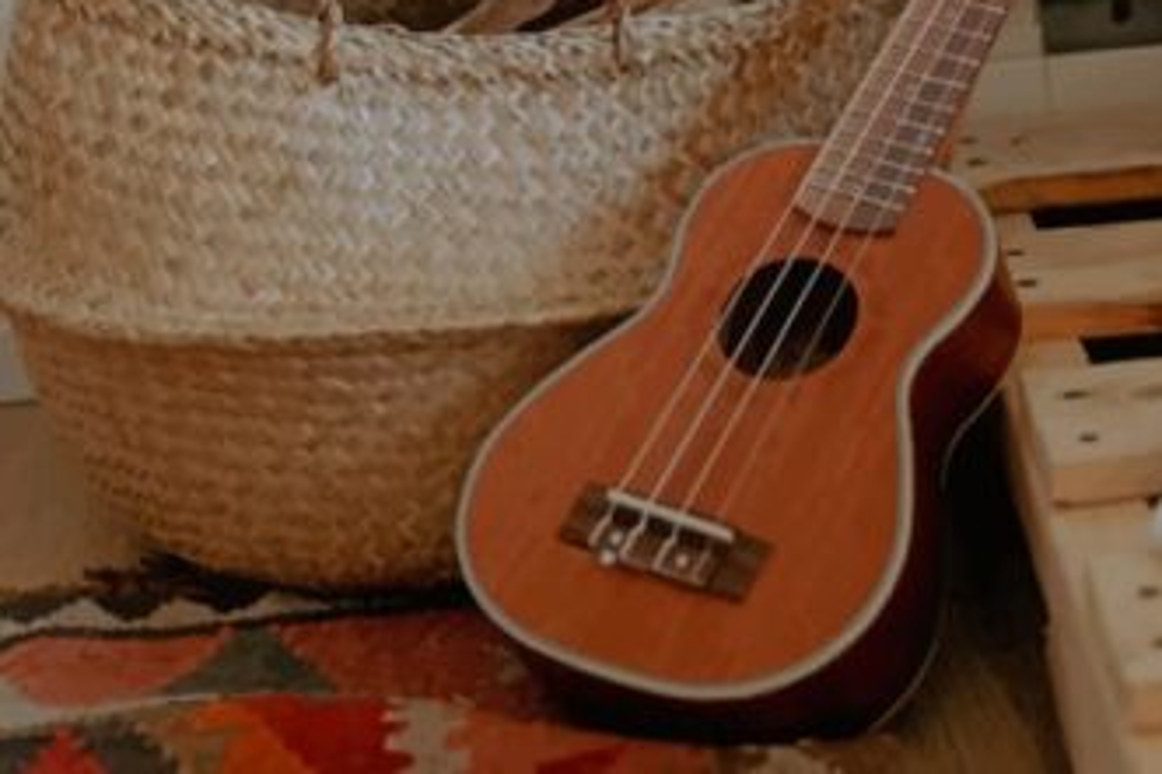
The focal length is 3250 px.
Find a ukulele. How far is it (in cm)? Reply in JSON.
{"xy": [806, 351], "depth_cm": 141.4}
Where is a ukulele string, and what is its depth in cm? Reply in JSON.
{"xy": [775, 285], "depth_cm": 142.5}
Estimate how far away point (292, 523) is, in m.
1.495
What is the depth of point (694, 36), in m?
1.472
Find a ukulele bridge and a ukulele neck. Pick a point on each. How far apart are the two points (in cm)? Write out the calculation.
Ukulele bridge: pixel (663, 541), depth ≈ 136.2 cm
Ukulele neck: pixel (946, 29), depth ≈ 147.4 cm
Difference across the image ≈ 24.7 cm
Depth difference = 147.4 − 136.2 = 11.2 cm
Straight-line distance = √(difference across the image² + depth difference²) = √(24.7² + 11.2²) = 27.1 cm
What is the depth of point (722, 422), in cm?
139.1
